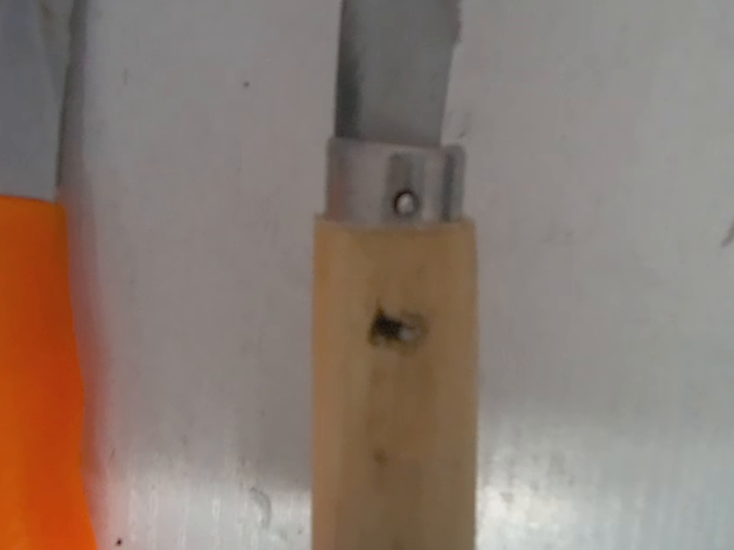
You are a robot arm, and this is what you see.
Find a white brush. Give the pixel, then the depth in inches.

No white brush in view.

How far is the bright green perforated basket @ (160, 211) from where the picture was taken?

Not found.

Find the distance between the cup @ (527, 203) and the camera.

Cup not visible.

Give the pixel coordinates of an orange sickle handle.

(24, 455)

